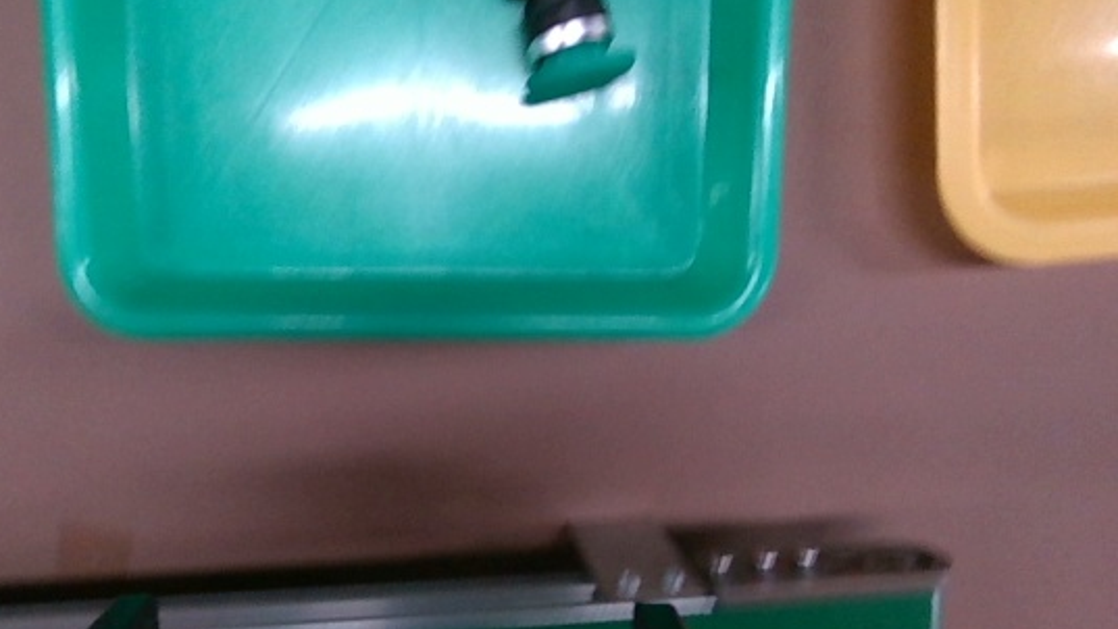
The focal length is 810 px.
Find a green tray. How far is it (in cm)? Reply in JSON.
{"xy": [200, 136], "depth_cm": 29.6}
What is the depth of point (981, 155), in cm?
30.1
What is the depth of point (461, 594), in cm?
26.6
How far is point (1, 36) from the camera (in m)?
0.29
